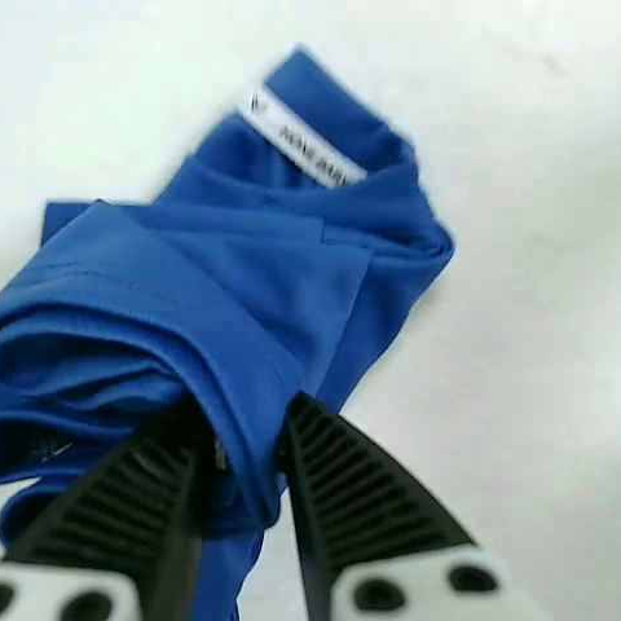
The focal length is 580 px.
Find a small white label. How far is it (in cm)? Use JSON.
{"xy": [305, 137], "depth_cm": 19.3}
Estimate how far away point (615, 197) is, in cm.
19.6
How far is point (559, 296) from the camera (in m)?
0.207
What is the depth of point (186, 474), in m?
0.101
